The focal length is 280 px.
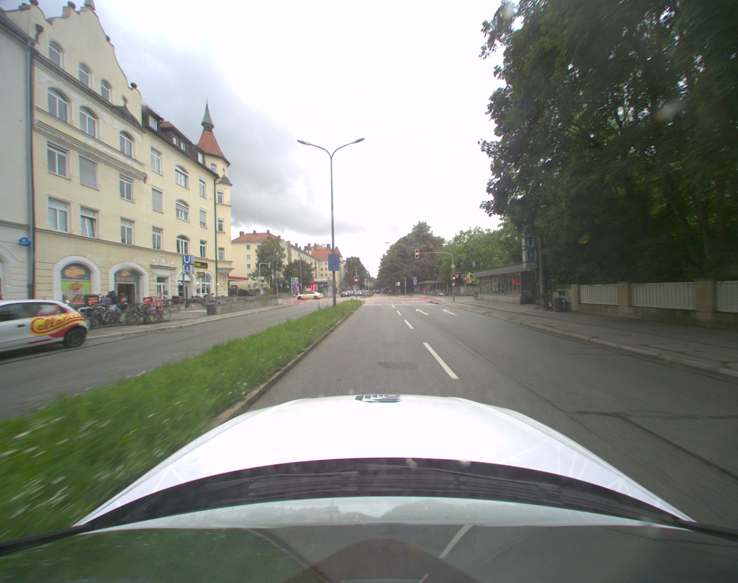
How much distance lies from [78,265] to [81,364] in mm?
17634

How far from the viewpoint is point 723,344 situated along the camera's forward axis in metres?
6.45

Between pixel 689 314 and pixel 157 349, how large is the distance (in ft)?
54.7

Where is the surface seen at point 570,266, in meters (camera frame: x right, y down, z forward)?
(10.27, -1.23, 14.44)

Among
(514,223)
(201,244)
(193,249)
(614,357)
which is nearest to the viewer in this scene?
(614,357)

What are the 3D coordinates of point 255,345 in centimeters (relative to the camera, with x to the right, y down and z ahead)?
(-237, 109, 554)

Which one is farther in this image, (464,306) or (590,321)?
(464,306)

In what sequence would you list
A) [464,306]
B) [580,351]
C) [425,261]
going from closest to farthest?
[580,351] → [464,306] → [425,261]

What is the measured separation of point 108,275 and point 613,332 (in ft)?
96.5

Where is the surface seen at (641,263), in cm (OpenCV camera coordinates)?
(1061, -103, 1094)

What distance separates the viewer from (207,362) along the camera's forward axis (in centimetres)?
442

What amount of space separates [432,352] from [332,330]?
452 cm

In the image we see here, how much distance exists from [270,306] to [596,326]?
26.3m

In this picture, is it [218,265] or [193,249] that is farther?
[218,265]

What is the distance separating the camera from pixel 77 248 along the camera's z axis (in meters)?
18.2

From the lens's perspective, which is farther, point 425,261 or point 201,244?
point 425,261

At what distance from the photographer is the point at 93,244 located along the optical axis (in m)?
19.2

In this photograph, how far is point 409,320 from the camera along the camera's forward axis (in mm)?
13605

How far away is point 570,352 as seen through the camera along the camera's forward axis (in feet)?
22.1

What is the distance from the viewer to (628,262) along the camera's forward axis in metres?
11.3

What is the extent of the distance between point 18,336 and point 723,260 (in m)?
20.6

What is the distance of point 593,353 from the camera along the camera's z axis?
654 centimetres

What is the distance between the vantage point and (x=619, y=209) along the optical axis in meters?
11.9
